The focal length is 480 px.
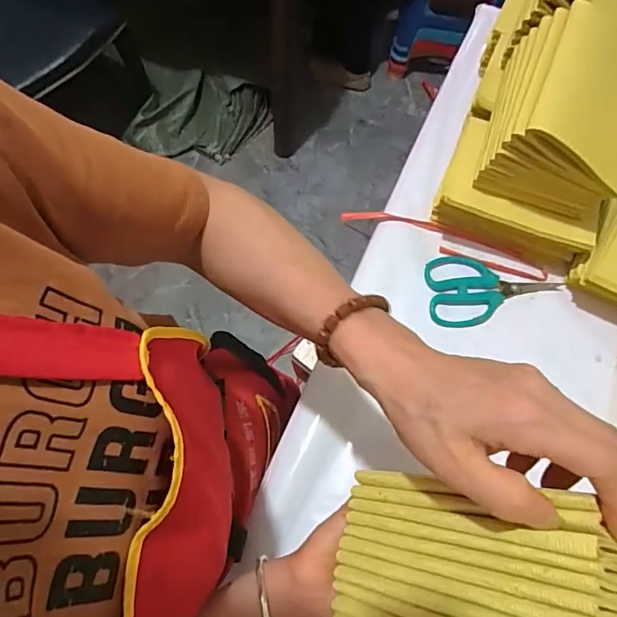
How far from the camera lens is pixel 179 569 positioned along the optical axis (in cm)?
26.1

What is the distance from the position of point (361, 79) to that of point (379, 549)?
1.799 m

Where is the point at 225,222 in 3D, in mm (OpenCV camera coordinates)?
(-56, -59, 325)

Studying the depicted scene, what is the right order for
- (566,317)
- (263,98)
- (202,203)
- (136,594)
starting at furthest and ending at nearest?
1. (263,98)
2. (566,317)
3. (202,203)
4. (136,594)

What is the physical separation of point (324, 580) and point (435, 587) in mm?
97

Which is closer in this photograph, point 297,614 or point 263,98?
point 297,614

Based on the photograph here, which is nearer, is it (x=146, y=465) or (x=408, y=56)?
(x=146, y=465)

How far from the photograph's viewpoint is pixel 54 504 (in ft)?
0.653

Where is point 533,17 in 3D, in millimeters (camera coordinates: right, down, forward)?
(240, -310, 510)

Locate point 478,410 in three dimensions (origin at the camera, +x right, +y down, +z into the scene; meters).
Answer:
(0.078, 0.046, 0.218)

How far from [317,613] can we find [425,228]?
42.3 cm

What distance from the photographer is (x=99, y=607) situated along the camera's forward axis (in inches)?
8.41

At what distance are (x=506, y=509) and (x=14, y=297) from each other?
0.227 m

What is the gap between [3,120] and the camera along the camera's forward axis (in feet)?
0.663

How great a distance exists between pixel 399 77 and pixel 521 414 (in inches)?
77.40

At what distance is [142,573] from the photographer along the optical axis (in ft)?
0.767

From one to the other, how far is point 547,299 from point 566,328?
3.8 centimetres

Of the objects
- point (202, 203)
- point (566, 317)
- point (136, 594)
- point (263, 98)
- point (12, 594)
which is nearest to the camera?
point (12, 594)

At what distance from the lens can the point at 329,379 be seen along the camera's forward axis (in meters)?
0.512

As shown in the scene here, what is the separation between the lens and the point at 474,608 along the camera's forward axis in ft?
0.754

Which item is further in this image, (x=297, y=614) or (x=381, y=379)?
(x=297, y=614)

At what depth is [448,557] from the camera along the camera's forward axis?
25.1 centimetres

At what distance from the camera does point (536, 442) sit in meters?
0.204
